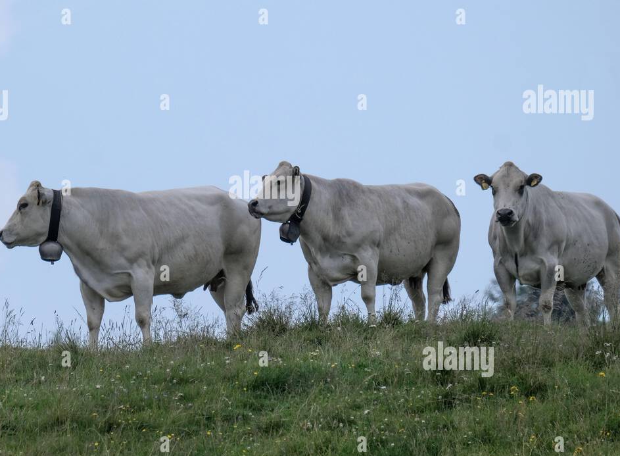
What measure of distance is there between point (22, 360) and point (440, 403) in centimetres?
490

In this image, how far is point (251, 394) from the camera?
37.4 ft

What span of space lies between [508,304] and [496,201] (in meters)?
1.53

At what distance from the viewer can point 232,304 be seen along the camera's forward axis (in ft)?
54.8

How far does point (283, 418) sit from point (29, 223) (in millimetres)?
5751

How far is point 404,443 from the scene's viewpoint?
10.1 metres

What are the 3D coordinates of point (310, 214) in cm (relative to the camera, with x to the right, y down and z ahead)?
(0, -19, 1584)

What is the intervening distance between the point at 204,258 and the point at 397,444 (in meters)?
6.57

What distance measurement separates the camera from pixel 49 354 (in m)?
13.1

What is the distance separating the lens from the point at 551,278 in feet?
53.3

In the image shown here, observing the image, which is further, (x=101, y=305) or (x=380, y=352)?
(x=101, y=305)

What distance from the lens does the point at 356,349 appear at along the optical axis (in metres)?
12.8

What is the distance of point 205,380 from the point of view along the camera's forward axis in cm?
1174

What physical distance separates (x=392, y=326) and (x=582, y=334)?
8.26 ft

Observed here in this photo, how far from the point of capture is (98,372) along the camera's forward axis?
39.7 feet

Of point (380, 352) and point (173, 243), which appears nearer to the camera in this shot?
point (380, 352)

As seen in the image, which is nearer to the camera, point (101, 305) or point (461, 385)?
point (461, 385)

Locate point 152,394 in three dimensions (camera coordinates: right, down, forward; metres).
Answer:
(-1.55, 1.64, 11.32)

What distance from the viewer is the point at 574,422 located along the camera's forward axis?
10412 mm

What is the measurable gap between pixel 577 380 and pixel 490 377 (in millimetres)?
835

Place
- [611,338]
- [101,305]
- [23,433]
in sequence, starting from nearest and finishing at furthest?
[23,433] → [611,338] → [101,305]

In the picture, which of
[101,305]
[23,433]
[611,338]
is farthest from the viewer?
[101,305]

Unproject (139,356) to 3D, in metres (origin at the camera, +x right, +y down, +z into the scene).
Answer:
(-1.92, 1.44, 12.89)
